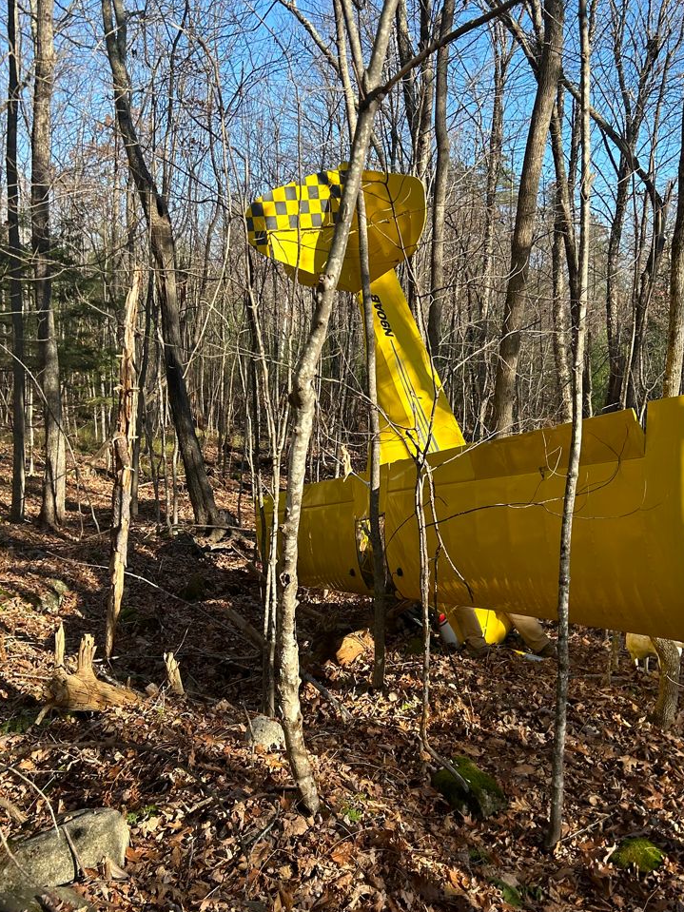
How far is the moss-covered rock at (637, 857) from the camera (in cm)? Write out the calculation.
Edges: (609, 859), (664, 859)
Physical size: about 35.2 cm
Apparent size = 664 - 609 = 55 px
Focal length: about 750 px
Depth = focal length * physical size / apparent size = 750 * 35.2 / 55 = 480.0 cm
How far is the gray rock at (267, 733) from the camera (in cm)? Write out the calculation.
Edges: (246, 733), (283, 733)
Physical size: about 28.8 cm
Apparent size = 283 - 246 = 37 px
Depth = focal length * physical size / apparent size = 750 * 28.8 / 37 = 583.8 cm
